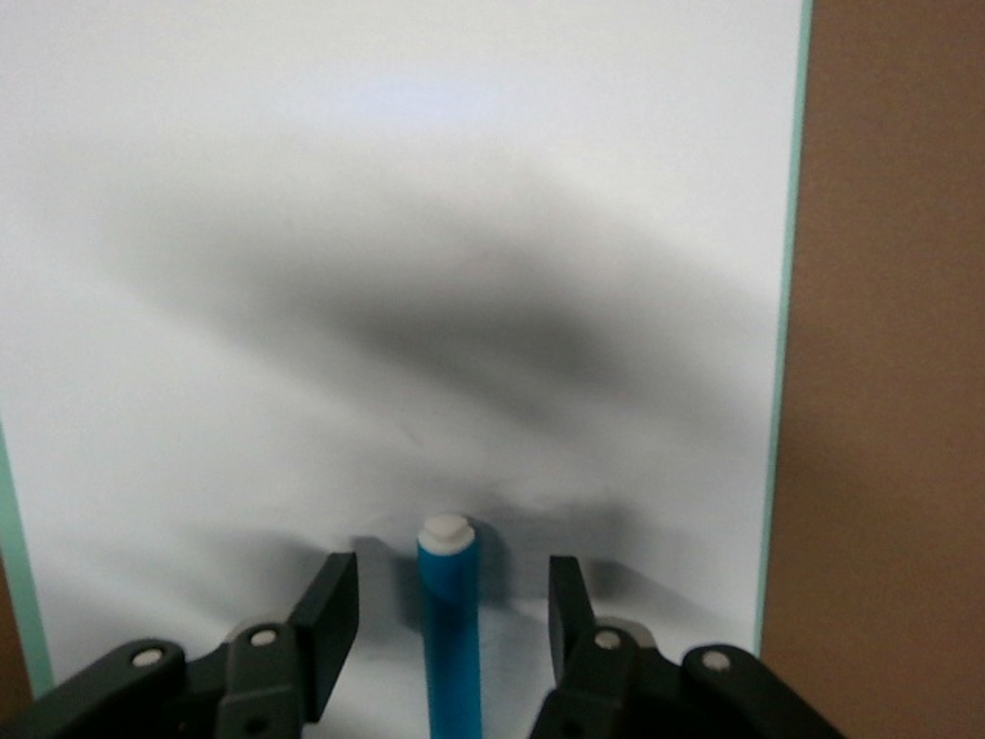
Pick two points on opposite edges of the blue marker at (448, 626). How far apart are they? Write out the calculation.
Physical size ≈ 1.5 cm
Edge pixels: (422, 627), (477, 626)
Size in the image = √((477 − 422)² + (627 − 626)²) = 55 px
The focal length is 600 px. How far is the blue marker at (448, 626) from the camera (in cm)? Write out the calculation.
Distance from the camera = focal length × physical size / size in the image = 600 × 1.5 / 55 = 16.4 cm
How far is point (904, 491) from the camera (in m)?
0.16
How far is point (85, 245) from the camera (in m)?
0.15
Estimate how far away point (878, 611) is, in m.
0.17
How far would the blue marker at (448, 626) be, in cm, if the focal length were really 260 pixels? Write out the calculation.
Distance from the camera = focal length × physical size / size in the image = 260 × 1.5 / 55 = 7.1 cm
